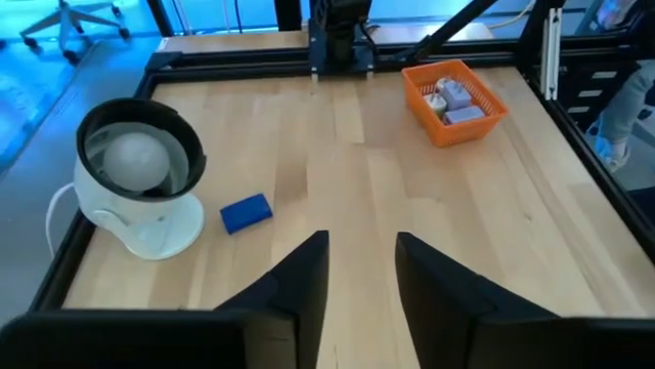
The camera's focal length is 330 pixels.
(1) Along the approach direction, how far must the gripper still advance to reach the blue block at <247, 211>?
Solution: Around 30.9 centimeters.
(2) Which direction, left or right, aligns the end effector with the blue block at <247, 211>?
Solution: Left.
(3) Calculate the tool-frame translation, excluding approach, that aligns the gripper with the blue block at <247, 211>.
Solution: Left by 12.3 centimeters, down by 12.6 centimeters.
